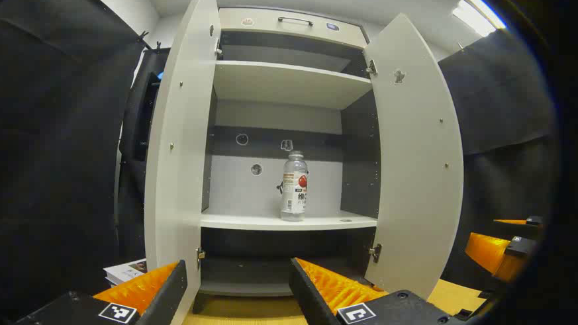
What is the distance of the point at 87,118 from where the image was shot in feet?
1.72

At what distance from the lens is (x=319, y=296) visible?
9.4cm

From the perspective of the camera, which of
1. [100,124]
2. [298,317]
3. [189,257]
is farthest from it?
[100,124]

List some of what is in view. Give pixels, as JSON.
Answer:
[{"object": "open cabinet", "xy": [289, 220]}, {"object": "clear bottle", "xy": [294, 187]}]

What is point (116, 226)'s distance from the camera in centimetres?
69.4

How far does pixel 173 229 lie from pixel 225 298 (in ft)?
1.53

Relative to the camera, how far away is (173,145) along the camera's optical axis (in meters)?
0.22

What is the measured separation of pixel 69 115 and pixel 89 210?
0.43 m

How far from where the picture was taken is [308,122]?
0.76 m

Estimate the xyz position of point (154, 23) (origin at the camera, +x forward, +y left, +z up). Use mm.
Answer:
(1416, 1262, 1713)

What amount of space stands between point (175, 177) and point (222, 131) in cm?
48.0

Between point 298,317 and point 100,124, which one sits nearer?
point 298,317

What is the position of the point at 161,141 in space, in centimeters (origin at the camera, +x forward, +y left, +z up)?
(18.3, 12.7, 2.5)

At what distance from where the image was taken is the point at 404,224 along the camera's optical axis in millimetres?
411

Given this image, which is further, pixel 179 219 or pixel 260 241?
pixel 260 241

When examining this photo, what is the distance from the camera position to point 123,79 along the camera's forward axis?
2.388ft

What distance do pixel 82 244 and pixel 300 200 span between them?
2.745 ft

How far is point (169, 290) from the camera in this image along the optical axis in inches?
3.59
